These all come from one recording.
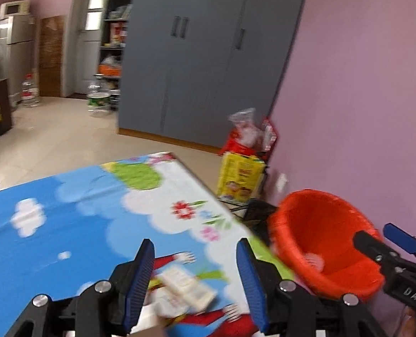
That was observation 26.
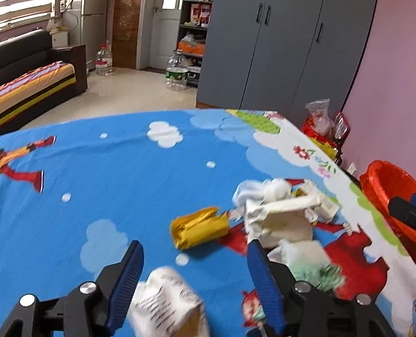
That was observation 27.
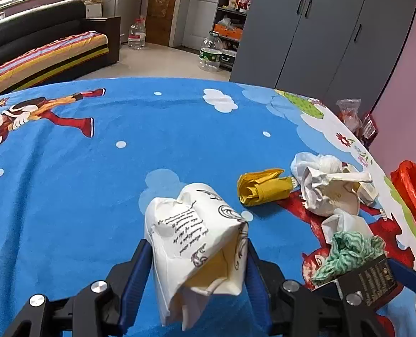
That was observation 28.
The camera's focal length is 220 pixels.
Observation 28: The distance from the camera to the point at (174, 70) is 6.8ft.
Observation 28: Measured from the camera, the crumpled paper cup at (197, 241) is 0.3ft away.
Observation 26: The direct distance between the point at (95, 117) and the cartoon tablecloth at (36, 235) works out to 7.0ft.
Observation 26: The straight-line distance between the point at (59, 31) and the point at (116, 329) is 10.9ft.
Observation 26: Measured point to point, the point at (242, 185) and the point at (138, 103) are 3.4ft apart.
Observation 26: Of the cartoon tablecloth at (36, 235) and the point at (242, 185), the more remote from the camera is the point at (242, 185).
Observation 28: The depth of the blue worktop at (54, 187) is 0.6ft.
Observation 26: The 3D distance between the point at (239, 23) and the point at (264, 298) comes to 5.4ft.
